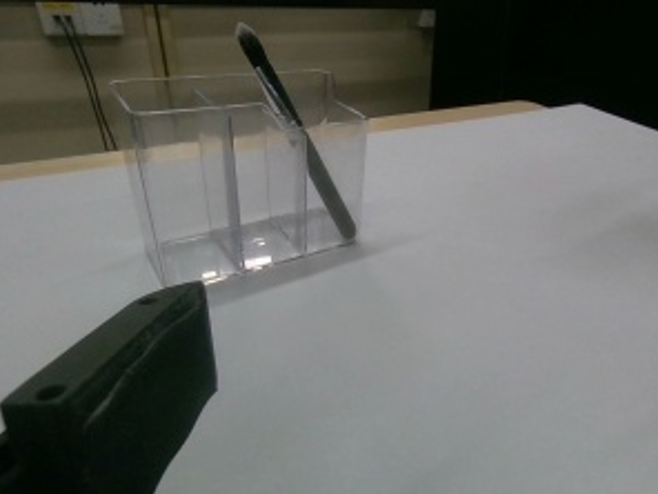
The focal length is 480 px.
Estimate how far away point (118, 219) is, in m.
0.328
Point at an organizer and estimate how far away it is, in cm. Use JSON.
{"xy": [234, 216], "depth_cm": 26.5}
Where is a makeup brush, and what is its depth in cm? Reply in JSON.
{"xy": [250, 45], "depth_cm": 27.3}
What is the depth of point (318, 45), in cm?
158.6
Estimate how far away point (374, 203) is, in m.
0.383
